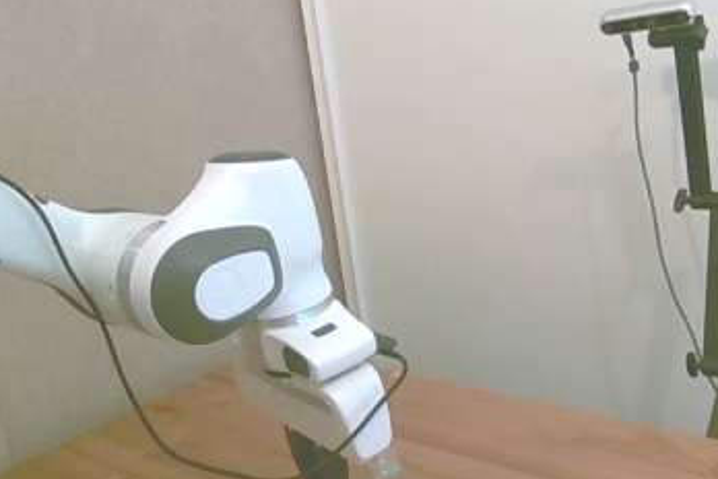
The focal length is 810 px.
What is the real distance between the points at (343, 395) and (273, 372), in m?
0.085
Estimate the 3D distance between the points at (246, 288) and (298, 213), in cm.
8.0
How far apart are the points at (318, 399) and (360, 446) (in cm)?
5.7
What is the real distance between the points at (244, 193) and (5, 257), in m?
0.181
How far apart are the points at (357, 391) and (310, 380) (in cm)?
4.0
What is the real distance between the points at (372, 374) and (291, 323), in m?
0.078
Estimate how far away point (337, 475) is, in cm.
73.4
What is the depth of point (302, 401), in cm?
70.2
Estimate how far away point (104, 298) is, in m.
0.626
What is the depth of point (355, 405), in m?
0.646
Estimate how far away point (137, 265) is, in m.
0.587
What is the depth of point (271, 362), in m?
0.672
